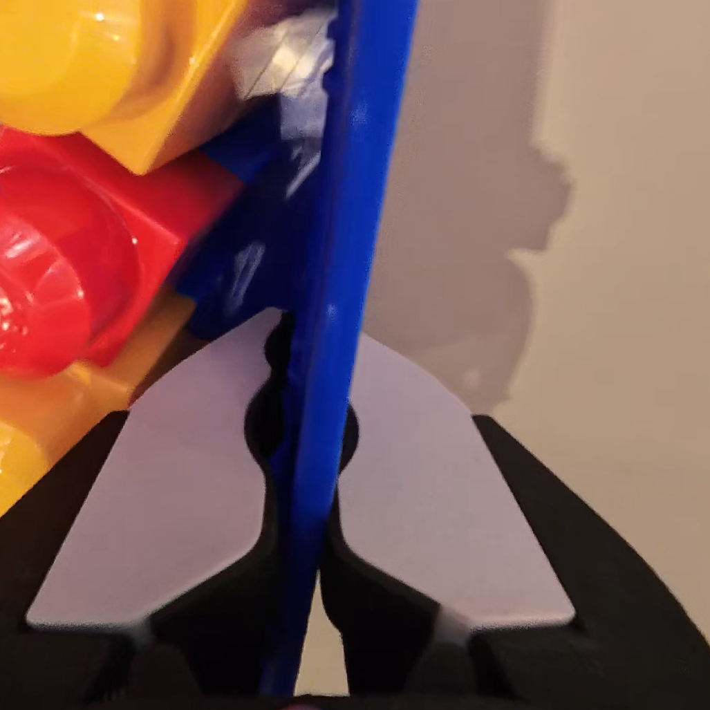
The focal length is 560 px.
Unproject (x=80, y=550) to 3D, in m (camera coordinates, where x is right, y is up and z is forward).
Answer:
(-0.036, -0.025, 0.070)

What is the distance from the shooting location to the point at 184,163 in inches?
4.27

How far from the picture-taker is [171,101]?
7.6cm

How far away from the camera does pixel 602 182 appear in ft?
0.491

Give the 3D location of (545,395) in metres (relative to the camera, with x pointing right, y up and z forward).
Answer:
(0.059, -0.013, 0.183)

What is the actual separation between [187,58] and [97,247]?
3.2cm

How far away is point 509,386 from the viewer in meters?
0.182

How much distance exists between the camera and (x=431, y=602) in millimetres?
67

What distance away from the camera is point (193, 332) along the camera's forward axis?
0.159 m

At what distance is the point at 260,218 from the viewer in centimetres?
14.8

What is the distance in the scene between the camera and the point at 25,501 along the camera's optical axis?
0.247 ft

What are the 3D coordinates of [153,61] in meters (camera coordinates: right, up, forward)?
(-0.026, 0.037, 0.068)

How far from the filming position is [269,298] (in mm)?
161
